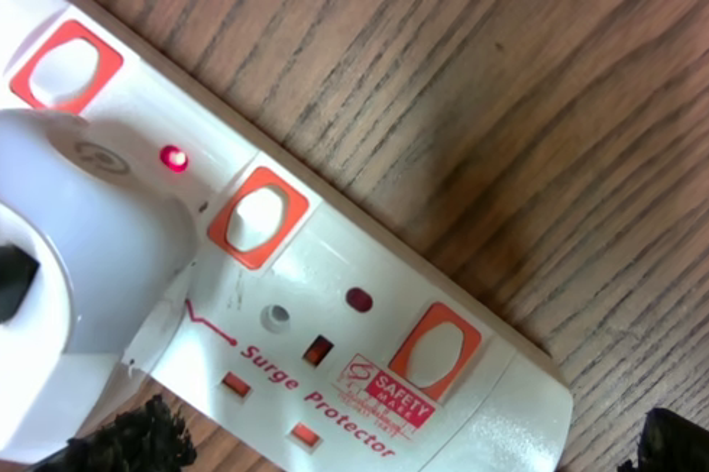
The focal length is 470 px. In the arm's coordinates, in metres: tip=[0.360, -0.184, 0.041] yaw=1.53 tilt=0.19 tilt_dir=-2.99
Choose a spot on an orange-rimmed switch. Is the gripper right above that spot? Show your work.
Orange-rimmed switch: at (439, 348)
Going straight down, the gripper lands at: (417, 375)
Gap right in the image: about 0.006 m
Gap up in the image: about 0.006 m
Image right, in the arm's axes = (cos(yaw), sin(yaw)) = (cos(1.53), sin(1.53)) = (0.041, 0.999)
Image up, in the arm's axes = (-sin(yaw), cos(yaw)) = (-0.999, 0.041)
Move = gap right * image right + gap up * image up = 0.006 * (0.041, 0.999) + 0.006 * (-0.999, 0.041) = (-0.006, 0.006) m
Goal = tip + move = (0.360, -0.184) + (-0.006, 0.006) = (0.354, -0.178) m
Distance to move = sqrt((-0.006)^2 + 0.006^2) = 0.008 m
Lined up (within 0.02 m)? 0.008 < 0.02, so yes
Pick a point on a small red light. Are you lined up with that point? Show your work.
Small red light: at (175, 159)
Going straight down, the gripper lands at: (417, 375)
Gap right in the image: about -0.057 m
Gap up in the image: about 0.052 m
Image right, in the arm's axes = (cos(yaw), sin(yaw)) = (cos(1.53), sin(1.53)) = (0.041, 0.999)
Image up, in the arm's axes = (-sin(yaw), cos(yaw)) = (-0.999, 0.041)
Move = gap right * image right + gap up * image up = -0.057 * (0.041, 0.999) + 0.052 * (-0.999, 0.041) = (-0.054, -0.055) m
Goal = tip + move = (0.360, -0.184) + (-0.054, -0.055) = (0.306, -0.239) m
Distance to move = sqrt((-0.054)^2 + (-0.055)^2) = 0.077 m
Lined up (within 0.02 m)? 0.077 >= 0.02, so no
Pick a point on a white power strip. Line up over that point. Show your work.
White power strip: at (336, 354)
Going straight down, the gripper lands at: (417, 375)
Gap right in the image: about -0.020 m
Gap up in the image: about 0.005 m
Image right, in the arm's axes = (cos(yaw), sin(yaw)) = (cos(1.53), sin(1.53)) = (0.041, 0.999)
Image up, in the arm's axes = (-sin(yaw), cos(yaw)) = (-0.999, 0.041)
Move = gap right * image right + gap up * image up = -0.020 * (0.041, 0.999) + 0.005 * (-0.999, 0.041) = (-0.006, -0.020) m
Goal = tip + move = (0.360, -0.184) + (-0.006, -0.020) = (0.354, -0.204) m
Distance to move = sqrt((-0.006)^2 + (-0.020)^2) = 0.021 m
Lined up before the move (within 0.02 m)? 0.021 >= 0.02, so no
